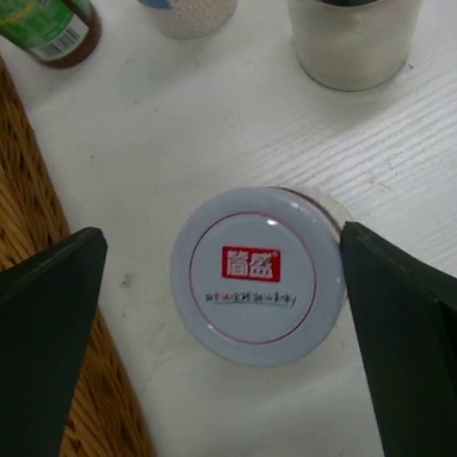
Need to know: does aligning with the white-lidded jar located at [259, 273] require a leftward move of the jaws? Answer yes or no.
No

